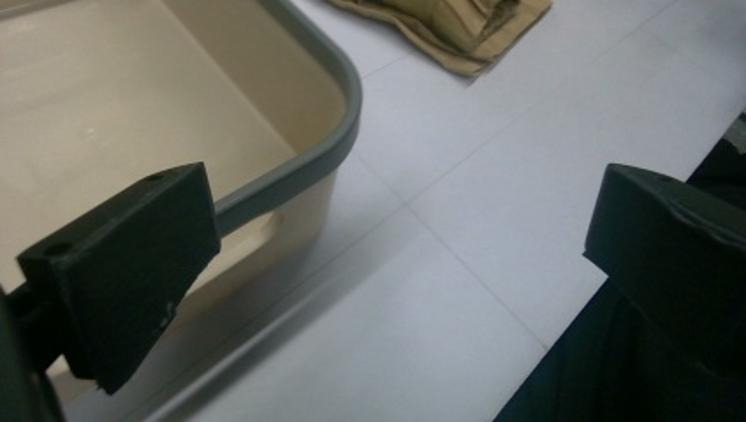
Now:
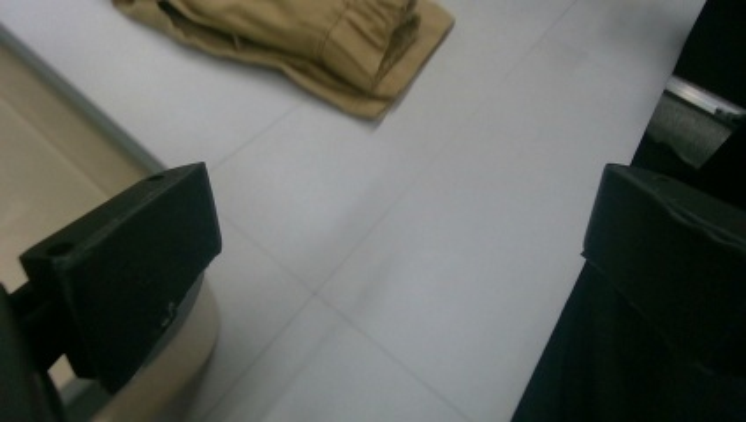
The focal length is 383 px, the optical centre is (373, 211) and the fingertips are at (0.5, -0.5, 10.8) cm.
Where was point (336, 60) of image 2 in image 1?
[445, 19]
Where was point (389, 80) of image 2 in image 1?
[487, 45]
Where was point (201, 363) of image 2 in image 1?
[314, 233]
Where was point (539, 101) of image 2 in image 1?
[623, 85]
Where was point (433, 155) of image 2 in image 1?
[518, 115]
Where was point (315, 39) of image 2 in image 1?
[430, 0]
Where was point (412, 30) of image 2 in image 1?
[513, 6]
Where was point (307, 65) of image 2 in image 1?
[417, 24]
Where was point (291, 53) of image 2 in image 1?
[405, 11]
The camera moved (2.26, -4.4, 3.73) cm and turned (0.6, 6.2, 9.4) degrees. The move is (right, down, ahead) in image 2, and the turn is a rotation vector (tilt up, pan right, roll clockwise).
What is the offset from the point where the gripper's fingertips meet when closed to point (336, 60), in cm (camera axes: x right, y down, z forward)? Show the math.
In image 1: (445, 19)
Lens distortion: small
With the camera's turn undone = (445, 19) rotated by (-0.6, -6.2, -9.4) degrees = (371, 20)
Parallax in y = 20 − 60 = -40 px
Pixels from centre = 20 − 211 = -191 px
Depth = (focal length × move down − pixels from centre × move ahead) / parallax = (383 × (-4.4) − (-191) × 3.73) / (-40) = (-1685.2 − (-712.43)) / (-40) = -972.77 / (-40) = 24.3 cm
Right of the camera = (x − centre x) × depth / focal length = (336 − 373) × 24.3 / 383 = -2.3 cm
Down from the camera = (y − centre y) × depth / focal length = (60 − 211) × 24.3 / 383 = -9.6 cm
From the fingertips = (right, down, depth) − fingertips = (-2.3, -9.6, 24.3) − (0.5, -0.5, 10.8) = (-2.8, -9.1, 13.5) cm
Would closing now pinch that exact spot? no
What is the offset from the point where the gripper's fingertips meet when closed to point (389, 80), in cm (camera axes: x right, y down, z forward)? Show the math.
In image 1: (487, 45)
Lens distortion: small
With the camera's turn undone = (487, 45) rotated by (-0.6, -6.2, -9.4) degrees = (416, 41)
Parallax in y = 41 − 80 = -39 px
Pixels from centre = 41 − 211 = -170 px
Depth = (focal length × move down − pixels from centre × move ahead) / parallax = (383 × (-4.4) − (-170) × 3.73) / (-39) = (-1685.2 − (-634.1)) / (-39) = -1051.1 / (-39) = 27.0 cm
Right of the camera = (x − centre x) × depth / focal length = (389 − 373) × 27.0 / 383 = 1.1 cm
Down from the camera = (y − centre y) × depth / focal length = (80 − 211) × 27.0 / 383 = -9.2 cm
From the fingertips = (right, down, depth) − fingertips = (1.1, -9.2, 27.0) − (0.5, -0.5, 10.8) = (0.6, -8.7, 16.2) cm
Would closing now pinch that exact spot? no
